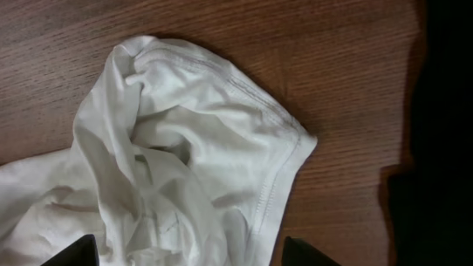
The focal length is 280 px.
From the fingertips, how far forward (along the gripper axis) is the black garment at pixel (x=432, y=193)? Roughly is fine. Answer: about 8 cm
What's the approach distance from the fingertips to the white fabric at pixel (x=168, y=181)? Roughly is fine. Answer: about 8 cm
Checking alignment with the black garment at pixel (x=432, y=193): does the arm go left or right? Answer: right
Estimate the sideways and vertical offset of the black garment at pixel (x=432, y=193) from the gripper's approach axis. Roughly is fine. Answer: right by 15 cm, down by 3 cm
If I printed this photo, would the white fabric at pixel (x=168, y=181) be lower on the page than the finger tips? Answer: no
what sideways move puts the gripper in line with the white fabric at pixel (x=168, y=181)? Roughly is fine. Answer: left by 2 cm
